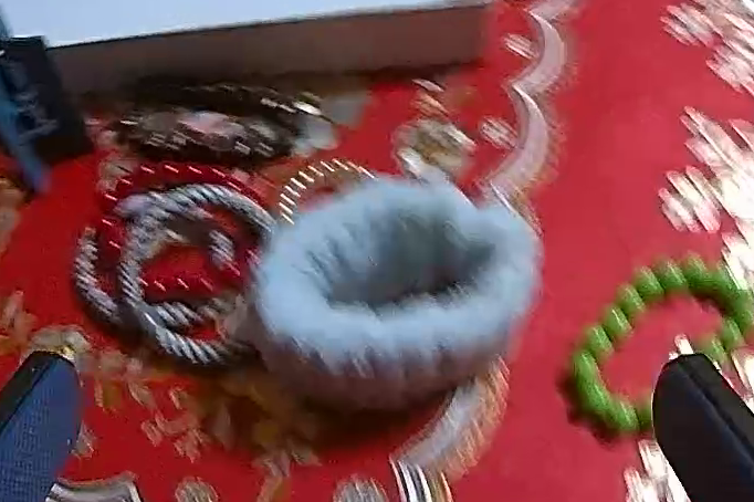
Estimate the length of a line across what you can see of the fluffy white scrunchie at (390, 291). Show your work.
Actual size ≈ 7.1 cm
Edges: (253, 287), (529, 302)
Apparent size = √((529 - 253)² + (302 - 287)²) = 276 px
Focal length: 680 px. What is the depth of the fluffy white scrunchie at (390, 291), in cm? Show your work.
Distance = focal length × actual size / apparent size = 680 × 7.1 / 276 = 17.5 cm
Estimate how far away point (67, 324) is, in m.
0.222
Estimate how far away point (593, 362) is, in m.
0.189
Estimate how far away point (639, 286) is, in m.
0.203
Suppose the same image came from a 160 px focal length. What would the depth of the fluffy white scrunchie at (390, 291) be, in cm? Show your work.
Distance = focal length × actual size / apparent size = 160 × 7.1 / 276 = 4.1 cm
